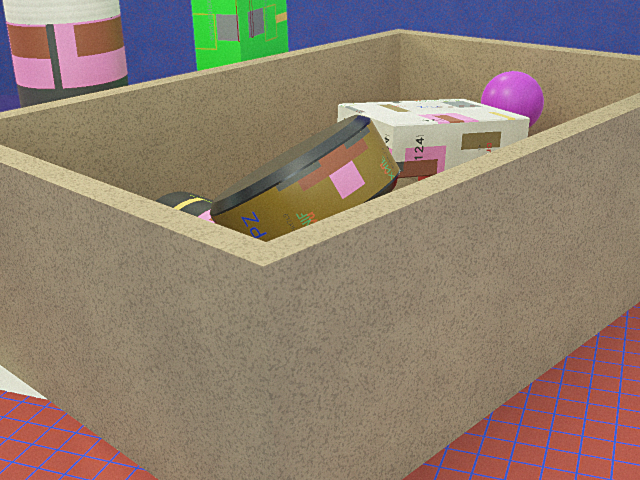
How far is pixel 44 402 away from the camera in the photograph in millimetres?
418

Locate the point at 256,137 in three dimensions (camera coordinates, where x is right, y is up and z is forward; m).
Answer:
(-0.043, 0.070, 0.584)

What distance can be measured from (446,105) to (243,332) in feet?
0.854

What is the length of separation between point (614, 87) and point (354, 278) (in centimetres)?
33.2

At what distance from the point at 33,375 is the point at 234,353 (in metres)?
0.176

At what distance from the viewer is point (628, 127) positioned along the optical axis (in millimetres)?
428

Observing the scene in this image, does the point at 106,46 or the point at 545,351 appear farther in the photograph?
the point at 106,46

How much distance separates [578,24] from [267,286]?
3655 mm

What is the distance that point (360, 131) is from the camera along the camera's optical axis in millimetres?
365

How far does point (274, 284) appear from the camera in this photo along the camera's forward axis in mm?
271

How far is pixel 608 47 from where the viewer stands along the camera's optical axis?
3.646 m

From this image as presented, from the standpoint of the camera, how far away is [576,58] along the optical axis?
568 mm

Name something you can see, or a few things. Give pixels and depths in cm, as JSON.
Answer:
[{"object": "box", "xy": [439, 131], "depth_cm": 44.8}, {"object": "can", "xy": [310, 182], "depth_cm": 35.0}]

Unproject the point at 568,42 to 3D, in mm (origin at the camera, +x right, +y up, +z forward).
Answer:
(1058, 841, 3660)

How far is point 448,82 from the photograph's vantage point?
0.647 m

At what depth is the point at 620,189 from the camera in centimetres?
43.9

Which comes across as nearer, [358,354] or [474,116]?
[358,354]

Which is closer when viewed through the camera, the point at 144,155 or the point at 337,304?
the point at 337,304
